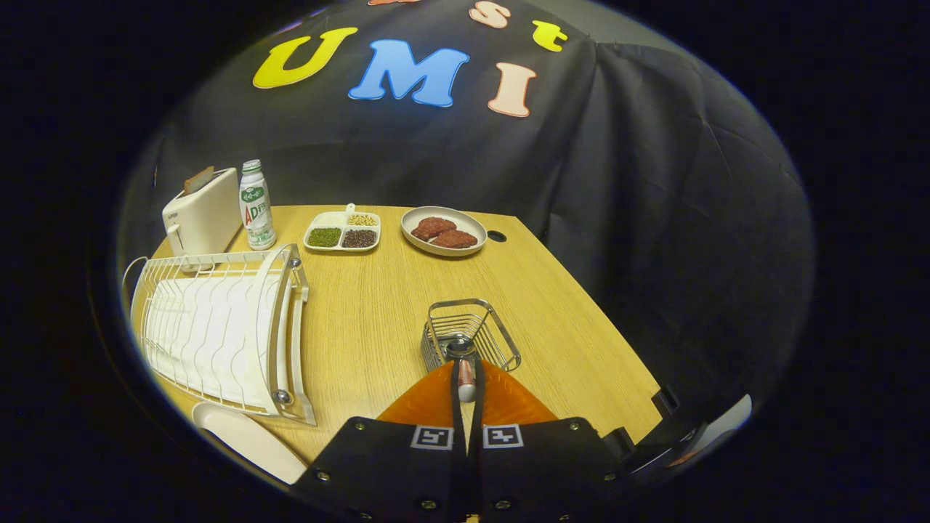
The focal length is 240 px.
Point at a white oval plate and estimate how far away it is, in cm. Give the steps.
Pixel: (466, 224)
Edge pixels: (401, 223), (486, 240)
Size in pixels = sqrt((486 - 401)^2 + (240 - 223)^2) = 87 px
Actual size: about 20.1 cm
Distance = focal length * actual size / size in pixels = 240 * 20.1 / 87 = 55.4 cm
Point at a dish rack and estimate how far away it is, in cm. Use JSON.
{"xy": [460, 335], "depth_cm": 29.6}
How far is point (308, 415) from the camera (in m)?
0.165
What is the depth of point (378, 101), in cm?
46.2
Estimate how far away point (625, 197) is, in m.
0.708
